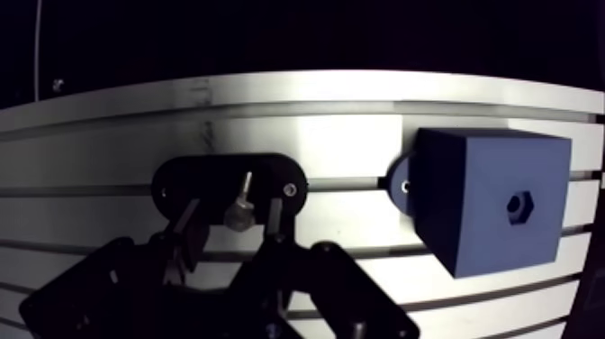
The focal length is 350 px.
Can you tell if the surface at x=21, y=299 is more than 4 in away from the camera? Yes
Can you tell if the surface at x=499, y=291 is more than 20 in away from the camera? No
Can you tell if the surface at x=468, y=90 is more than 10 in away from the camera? No
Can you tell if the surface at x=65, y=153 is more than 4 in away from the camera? Yes
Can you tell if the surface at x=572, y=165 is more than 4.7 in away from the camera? Yes
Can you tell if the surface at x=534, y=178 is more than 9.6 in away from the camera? No
